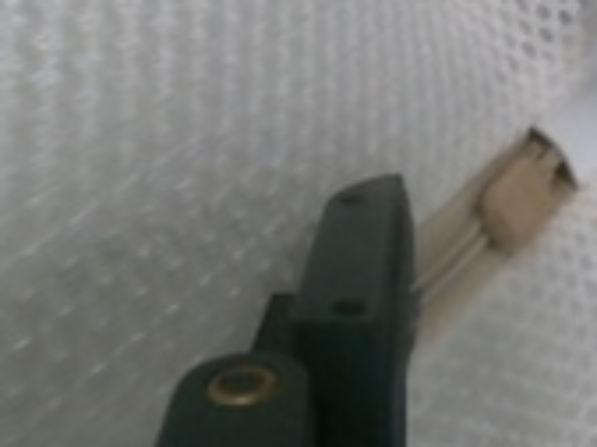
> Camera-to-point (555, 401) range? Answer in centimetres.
13.2
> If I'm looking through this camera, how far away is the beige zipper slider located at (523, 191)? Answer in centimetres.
13.7
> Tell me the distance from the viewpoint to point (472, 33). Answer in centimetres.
14.4
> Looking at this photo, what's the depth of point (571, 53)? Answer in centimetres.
14.9
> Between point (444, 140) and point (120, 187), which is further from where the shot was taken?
point (444, 140)
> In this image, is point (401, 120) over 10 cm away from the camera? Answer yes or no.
Yes.
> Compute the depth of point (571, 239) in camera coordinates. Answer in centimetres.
13.5
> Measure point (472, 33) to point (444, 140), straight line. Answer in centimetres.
2.1
